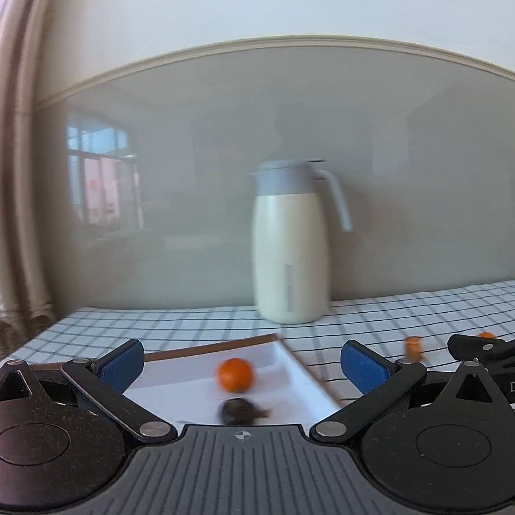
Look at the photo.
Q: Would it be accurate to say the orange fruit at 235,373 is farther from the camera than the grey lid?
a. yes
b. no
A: b
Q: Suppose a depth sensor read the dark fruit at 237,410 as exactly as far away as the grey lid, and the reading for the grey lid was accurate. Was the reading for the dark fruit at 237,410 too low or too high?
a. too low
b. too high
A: b
